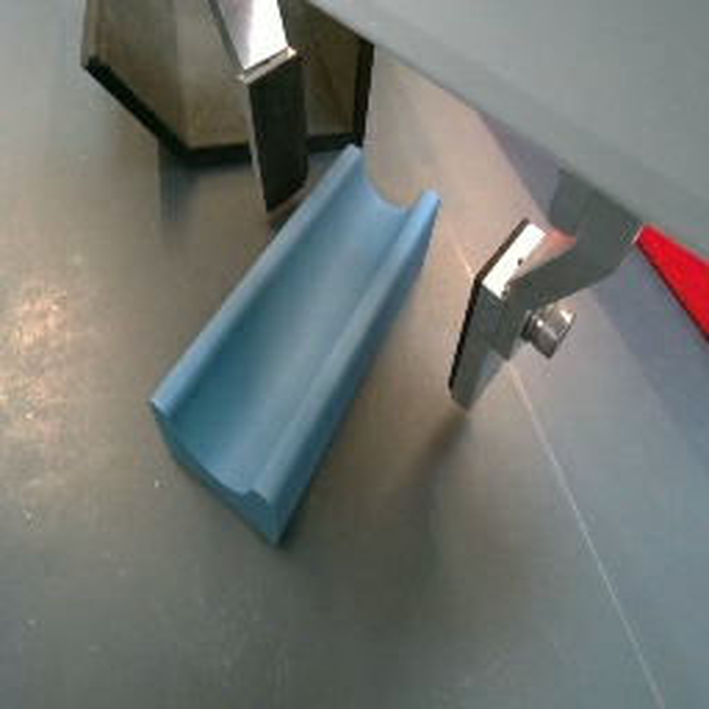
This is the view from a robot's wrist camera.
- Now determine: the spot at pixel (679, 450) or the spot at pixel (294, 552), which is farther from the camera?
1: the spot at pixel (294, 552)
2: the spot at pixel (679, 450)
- 2
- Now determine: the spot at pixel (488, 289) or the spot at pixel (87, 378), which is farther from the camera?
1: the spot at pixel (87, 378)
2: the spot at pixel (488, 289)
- 1
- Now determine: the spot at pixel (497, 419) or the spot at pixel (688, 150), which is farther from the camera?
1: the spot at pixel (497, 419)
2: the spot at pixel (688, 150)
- 1
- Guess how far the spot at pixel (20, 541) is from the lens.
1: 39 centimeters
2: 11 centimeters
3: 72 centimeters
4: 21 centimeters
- 2
